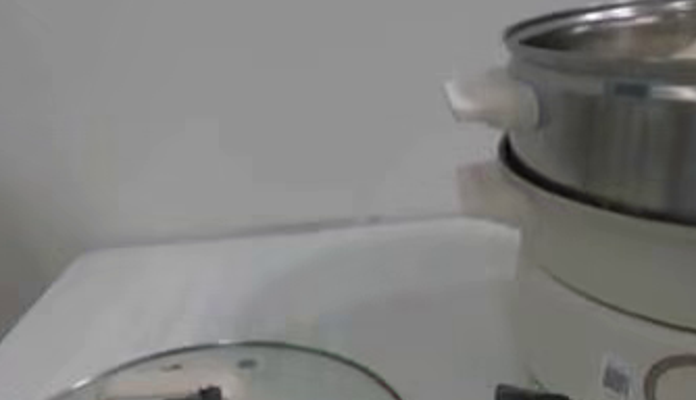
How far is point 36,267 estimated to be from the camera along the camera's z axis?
2.552 ft

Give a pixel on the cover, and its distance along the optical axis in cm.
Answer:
(259, 396), 46.3 cm

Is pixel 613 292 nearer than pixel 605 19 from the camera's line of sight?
Yes

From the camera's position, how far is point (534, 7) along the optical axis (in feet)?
2.23

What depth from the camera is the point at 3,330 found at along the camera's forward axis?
804 mm

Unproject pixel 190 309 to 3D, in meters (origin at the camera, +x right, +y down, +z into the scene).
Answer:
(-0.142, 0.098, 0.607)

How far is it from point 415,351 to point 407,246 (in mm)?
195

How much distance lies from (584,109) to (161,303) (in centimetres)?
42.5

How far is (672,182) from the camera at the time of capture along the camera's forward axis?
1.023ft

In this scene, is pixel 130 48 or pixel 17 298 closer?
pixel 130 48

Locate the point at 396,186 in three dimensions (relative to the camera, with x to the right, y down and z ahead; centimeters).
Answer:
(5.1, -1.3, 74.2)

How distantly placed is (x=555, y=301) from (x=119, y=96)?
50.4 centimetres

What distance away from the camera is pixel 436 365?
48.9cm

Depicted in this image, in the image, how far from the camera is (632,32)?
502 mm

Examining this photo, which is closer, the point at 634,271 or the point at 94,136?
the point at 634,271

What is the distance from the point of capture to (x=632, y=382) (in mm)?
354

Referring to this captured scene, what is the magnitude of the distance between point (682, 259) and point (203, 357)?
1.127 ft

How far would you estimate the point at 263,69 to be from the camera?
0.70m
